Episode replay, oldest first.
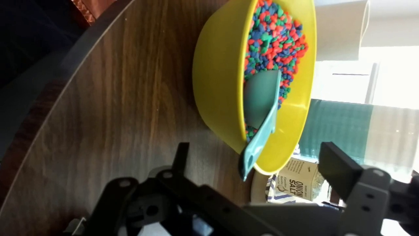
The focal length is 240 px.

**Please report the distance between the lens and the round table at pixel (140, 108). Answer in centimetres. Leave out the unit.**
17.2

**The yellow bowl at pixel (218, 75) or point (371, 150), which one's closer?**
yellow bowl at pixel (218, 75)

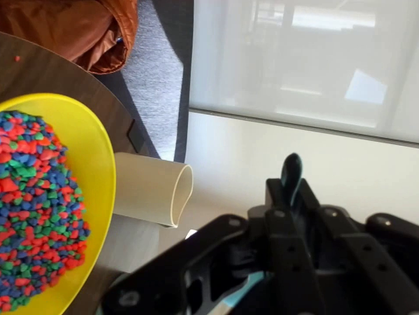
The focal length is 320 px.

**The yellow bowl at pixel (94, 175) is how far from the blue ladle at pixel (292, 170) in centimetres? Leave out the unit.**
21.0

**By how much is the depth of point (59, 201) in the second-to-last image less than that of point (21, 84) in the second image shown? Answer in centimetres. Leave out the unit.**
13.7

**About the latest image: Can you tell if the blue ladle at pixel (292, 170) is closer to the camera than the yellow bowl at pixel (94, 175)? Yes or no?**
yes

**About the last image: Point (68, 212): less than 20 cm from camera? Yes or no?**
no

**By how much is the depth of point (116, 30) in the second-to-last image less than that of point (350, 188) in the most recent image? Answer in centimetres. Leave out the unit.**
163.7

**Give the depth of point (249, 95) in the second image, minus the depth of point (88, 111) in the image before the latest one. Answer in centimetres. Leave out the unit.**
165.2

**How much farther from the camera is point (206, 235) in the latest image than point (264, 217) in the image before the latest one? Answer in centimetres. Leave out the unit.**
2.3

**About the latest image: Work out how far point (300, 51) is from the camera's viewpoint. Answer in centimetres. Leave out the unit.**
159.4

